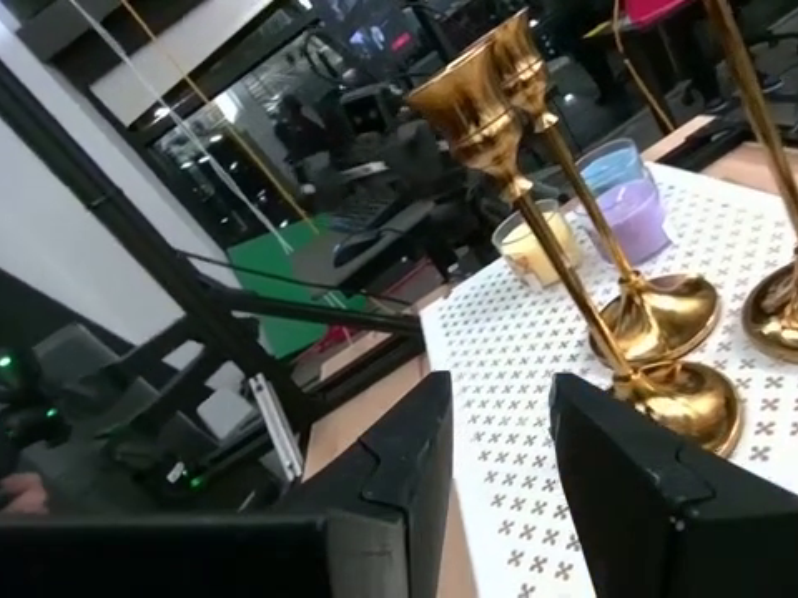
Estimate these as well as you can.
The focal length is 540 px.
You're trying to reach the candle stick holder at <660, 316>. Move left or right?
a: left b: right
b

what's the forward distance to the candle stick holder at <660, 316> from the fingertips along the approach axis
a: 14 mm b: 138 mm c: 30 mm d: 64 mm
b

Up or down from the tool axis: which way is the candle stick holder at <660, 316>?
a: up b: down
b

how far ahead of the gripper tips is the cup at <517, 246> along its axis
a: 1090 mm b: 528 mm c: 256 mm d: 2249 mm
c

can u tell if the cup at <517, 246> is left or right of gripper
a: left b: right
b

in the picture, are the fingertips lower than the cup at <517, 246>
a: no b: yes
b

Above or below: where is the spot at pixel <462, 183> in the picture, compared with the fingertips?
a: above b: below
a

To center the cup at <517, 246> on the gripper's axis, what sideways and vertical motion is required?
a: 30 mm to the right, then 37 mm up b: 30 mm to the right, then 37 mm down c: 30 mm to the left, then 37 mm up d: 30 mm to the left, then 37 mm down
b

